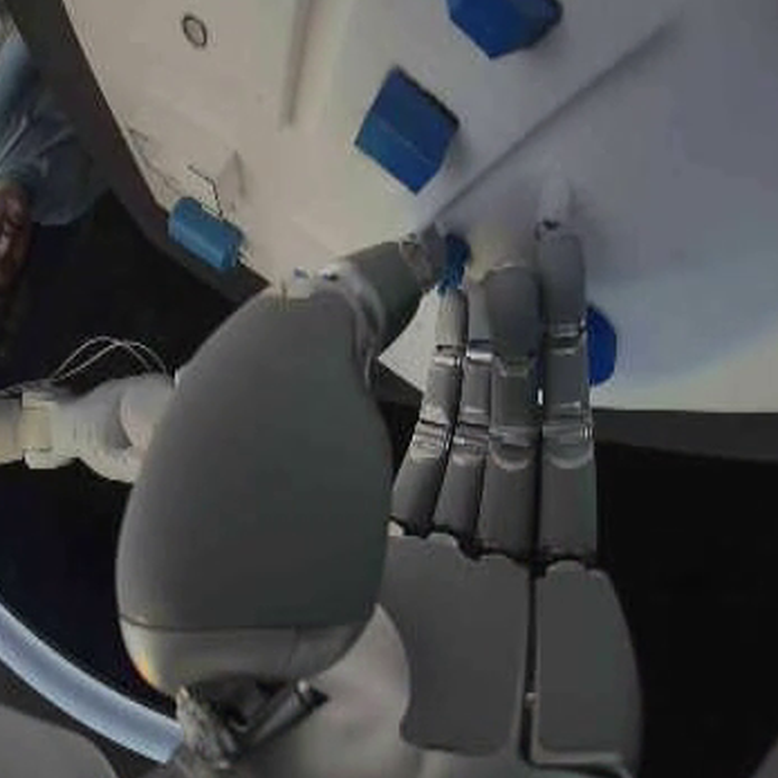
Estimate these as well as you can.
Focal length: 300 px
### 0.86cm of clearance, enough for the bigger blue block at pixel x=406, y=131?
Nope.

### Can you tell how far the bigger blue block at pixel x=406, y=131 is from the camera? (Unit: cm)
6.5cm.

